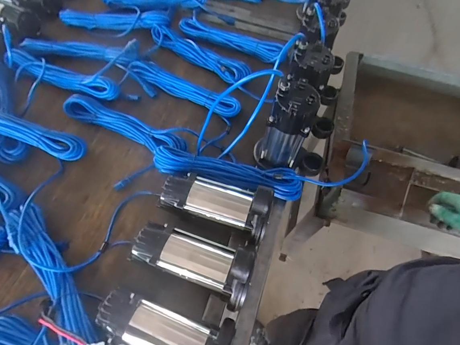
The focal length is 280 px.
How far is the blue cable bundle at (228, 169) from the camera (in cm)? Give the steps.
Edge pixels: (153, 159), (302, 187)
Actual span ≈ 35.8 cm
Span in pixels = √((302 − 153)² + (187 − 159)²) = 152 px
Distance = focal length × actual span ÷ span in pixels = 280 × 35.8 ÷ 152 = 65.9 cm
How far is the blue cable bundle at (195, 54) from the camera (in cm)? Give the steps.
Edge pixels: (150, 29), (249, 74)
Actual span ≈ 33.8 cm
Span in pixels = √((249 − 150)² + (74 − 29)²) = 109 px
Distance = focal length × actual span ÷ span in pixels = 280 × 33.8 ÷ 109 = 86.8 cm
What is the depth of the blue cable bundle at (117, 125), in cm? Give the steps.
Edge pixels: (66, 100), (185, 151)
Actual span ≈ 34.4 cm
Span in pixels = √((185 − 66)² + (151 − 100)²) = 129 px
Distance = focal length × actual span ÷ span in pixels = 280 × 34.4 ÷ 129 = 74.7 cm
